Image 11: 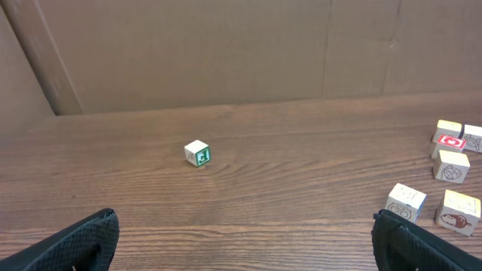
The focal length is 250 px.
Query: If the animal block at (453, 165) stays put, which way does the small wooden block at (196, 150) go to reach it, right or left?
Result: right
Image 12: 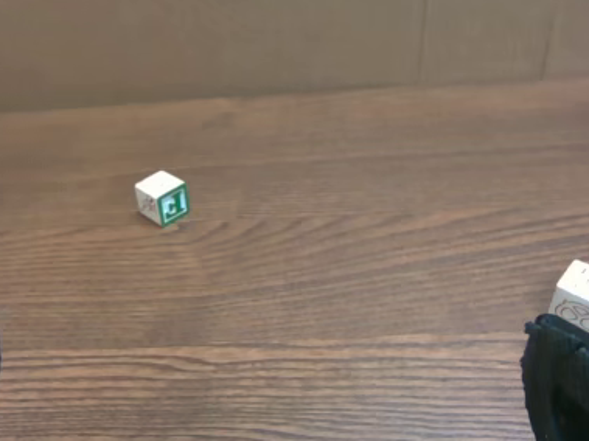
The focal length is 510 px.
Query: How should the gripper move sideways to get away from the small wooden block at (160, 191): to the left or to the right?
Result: right
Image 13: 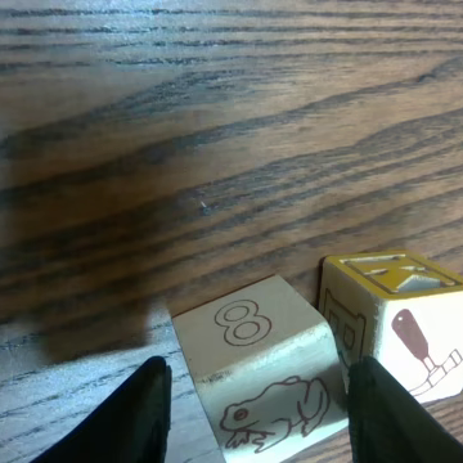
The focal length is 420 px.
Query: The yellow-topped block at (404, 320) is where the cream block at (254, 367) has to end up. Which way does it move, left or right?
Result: right
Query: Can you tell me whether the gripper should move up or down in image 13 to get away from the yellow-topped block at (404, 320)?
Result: down
